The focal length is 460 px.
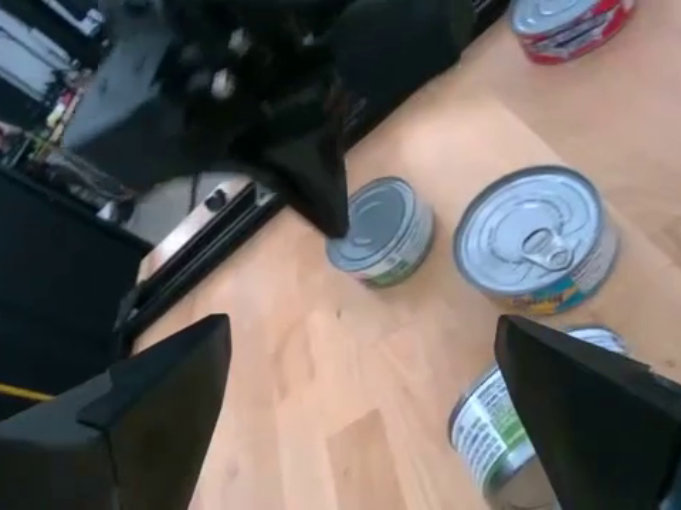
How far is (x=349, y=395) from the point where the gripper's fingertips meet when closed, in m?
0.235

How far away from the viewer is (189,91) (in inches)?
5.45

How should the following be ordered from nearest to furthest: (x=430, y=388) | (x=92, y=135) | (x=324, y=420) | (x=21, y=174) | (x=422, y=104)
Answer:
1. (x=92, y=135)
2. (x=430, y=388)
3. (x=324, y=420)
4. (x=422, y=104)
5. (x=21, y=174)

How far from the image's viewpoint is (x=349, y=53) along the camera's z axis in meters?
0.152

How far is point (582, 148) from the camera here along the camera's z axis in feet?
0.995

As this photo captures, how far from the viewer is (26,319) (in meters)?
1.476

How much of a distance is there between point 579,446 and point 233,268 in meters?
0.491

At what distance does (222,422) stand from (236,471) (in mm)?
54

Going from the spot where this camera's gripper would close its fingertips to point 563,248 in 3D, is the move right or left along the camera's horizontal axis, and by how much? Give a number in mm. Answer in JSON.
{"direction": "right", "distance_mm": 110}

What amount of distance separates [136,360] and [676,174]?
0.287 meters

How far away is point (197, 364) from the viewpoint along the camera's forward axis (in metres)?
0.084

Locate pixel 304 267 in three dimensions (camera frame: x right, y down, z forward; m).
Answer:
(-0.035, 0.012, 0.448)

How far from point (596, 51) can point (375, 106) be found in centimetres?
20.5

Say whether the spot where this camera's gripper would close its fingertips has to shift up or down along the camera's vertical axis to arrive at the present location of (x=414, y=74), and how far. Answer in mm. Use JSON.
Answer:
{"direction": "up", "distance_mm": 79}

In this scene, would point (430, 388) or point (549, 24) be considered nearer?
point (430, 388)

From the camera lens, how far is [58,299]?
1552 mm

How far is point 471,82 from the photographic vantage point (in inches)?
16.38

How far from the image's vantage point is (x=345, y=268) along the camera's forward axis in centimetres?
35.4

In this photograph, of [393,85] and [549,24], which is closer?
[393,85]

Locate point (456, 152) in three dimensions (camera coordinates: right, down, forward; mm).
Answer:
(96, -85, 385)

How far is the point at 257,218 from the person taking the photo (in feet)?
1.766

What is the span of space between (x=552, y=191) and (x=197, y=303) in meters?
0.428

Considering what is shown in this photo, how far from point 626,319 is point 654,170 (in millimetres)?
92

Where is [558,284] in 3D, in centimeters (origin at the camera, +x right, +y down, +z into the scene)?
(11.2, 1.5, 23.9)

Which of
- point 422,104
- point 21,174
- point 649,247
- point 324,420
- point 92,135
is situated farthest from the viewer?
point 21,174

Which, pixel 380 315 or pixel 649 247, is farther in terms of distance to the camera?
pixel 380 315

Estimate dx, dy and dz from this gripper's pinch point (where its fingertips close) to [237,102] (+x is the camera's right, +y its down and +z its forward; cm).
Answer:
(-4.8, -8.1, 7.3)
